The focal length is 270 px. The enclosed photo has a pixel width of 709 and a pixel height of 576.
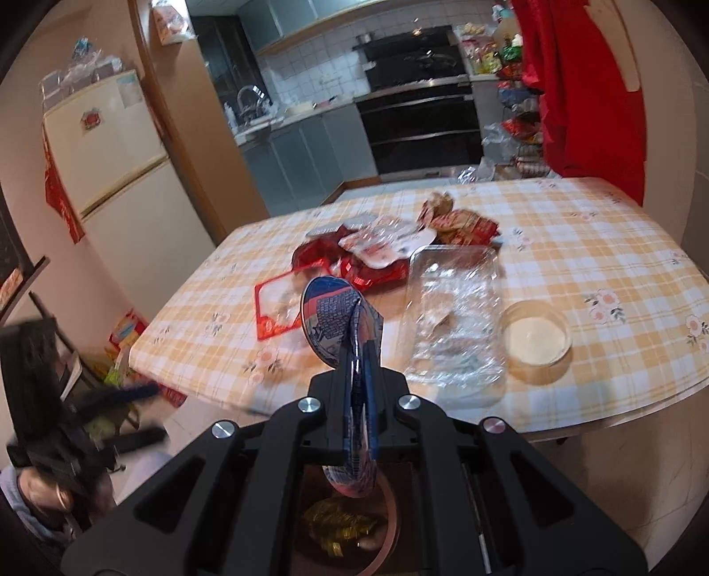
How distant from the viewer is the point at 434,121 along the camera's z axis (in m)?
1.700

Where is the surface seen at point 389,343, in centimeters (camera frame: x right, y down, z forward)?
(4.1, 7.0, 32.0)

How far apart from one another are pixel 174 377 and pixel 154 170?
90.3 centimetres

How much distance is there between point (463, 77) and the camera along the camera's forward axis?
137.4 centimetres

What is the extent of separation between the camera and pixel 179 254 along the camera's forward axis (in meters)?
0.978

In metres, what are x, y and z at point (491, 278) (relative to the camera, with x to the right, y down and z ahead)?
(0.187, -0.008, 0.344)

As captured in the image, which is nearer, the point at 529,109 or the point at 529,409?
the point at 529,409

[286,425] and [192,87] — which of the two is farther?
[192,87]

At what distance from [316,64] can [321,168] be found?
1.310 metres

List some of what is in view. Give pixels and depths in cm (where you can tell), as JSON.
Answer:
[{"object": "oven", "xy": [421, 120], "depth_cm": 172.7}, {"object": "checked table", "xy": [598, 248]}, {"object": "fridge", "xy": [115, 177]}, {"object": "clear plastic tray", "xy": [457, 319]}, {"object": "brown bin", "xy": [390, 532]}, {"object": "red cloth", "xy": [585, 89]}]

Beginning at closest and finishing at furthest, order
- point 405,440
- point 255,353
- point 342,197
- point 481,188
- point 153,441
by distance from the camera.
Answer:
point 405,440 < point 153,441 < point 255,353 < point 481,188 < point 342,197

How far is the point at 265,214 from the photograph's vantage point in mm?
1355

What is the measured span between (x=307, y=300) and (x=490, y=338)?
0.758 ft

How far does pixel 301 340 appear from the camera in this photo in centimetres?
36.8

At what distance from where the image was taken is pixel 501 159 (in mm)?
1347

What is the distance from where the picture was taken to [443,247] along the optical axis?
35.2 cm

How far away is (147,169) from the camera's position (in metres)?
0.782

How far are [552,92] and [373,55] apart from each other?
2.104 meters
